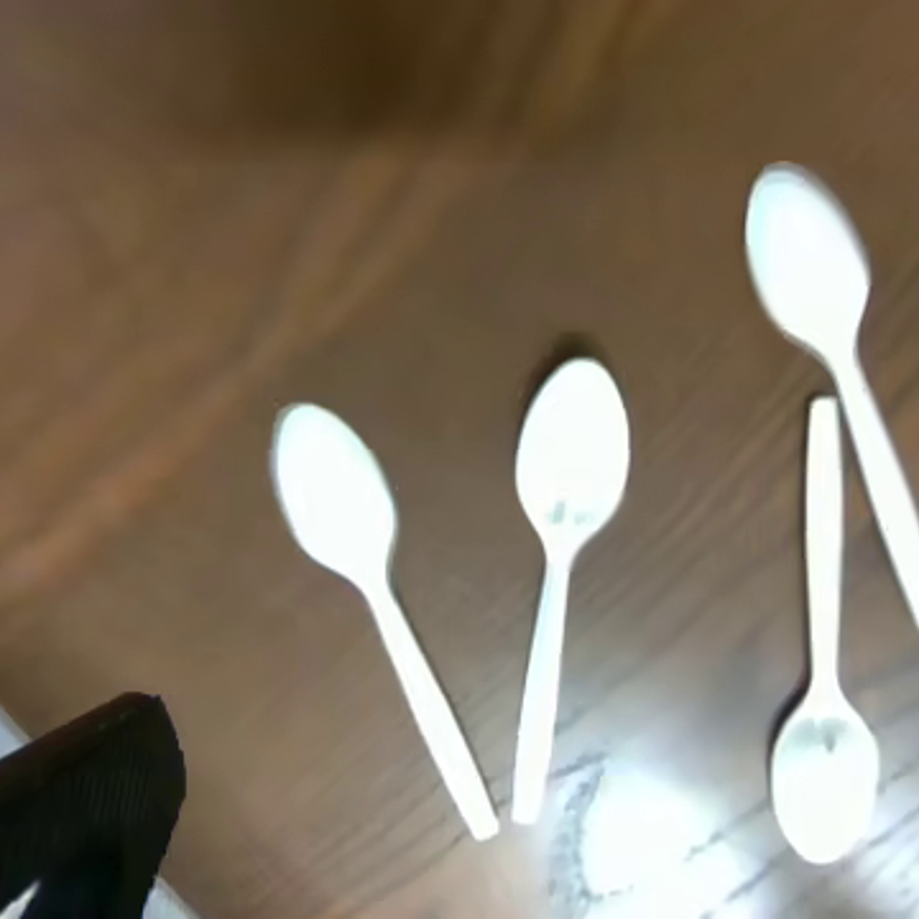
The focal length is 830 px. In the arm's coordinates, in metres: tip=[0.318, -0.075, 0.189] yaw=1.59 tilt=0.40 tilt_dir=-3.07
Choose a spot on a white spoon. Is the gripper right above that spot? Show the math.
White spoon: at (335, 496)
Where the gripper would land: (566, 536)
Offset right in the image: about -0.083 m
Offset up in the image: about 0.014 m
Image right, in the arm's axes = (cos(yaw), sin(yaw)) = (cos(1.59), sin(1.59)) = (-0.019, 1.000)
Image up, in the arm's axes = (-sin(yaw), cos(yaw)) = (-1.000, -0.019)
Move = offset right * image right + offset up * image up = -0.083 * (-0.019, 1.000) + 0.014 * (-1.000, -0.019) = (-0.012, -0.083) m
New position = tip + move = (0.318, -0.075) + (-0.012, -0.083) = (0.306, -0.158) m
Length of the move = sqrt((-0.012)^2 + (-0.083)^2) = 0.084 m
Lined up (within 0.02 m)? 0.084 >= 0.02, so no
